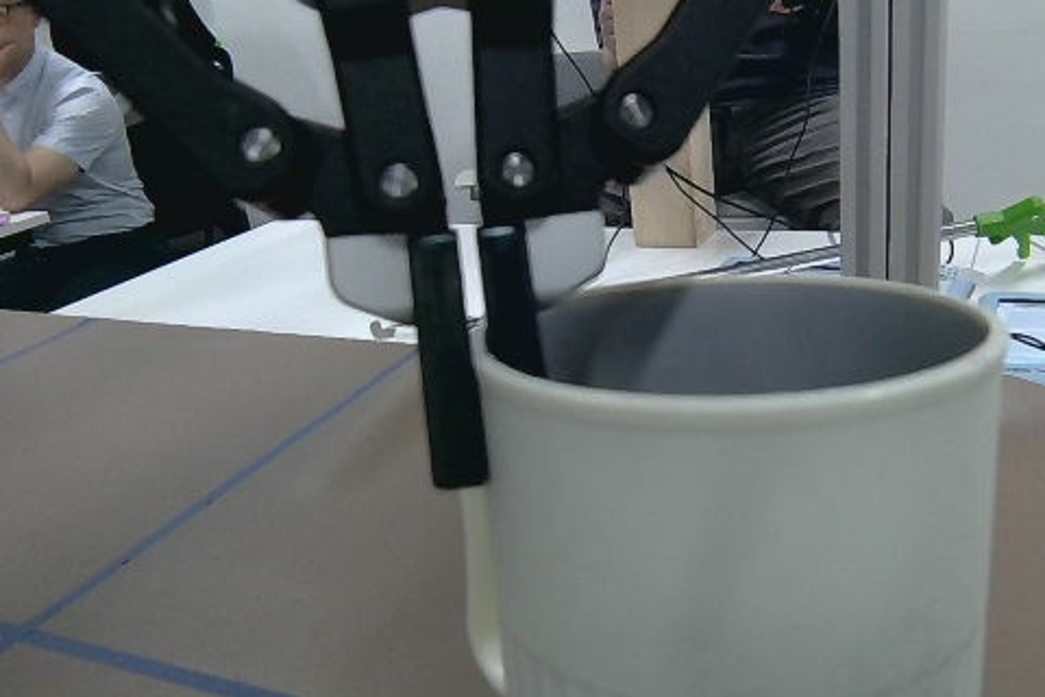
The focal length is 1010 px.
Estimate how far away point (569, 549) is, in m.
0.138
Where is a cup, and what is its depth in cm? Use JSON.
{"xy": [739, 547], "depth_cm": 12.8}
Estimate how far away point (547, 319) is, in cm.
18.4
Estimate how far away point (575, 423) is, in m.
0.132
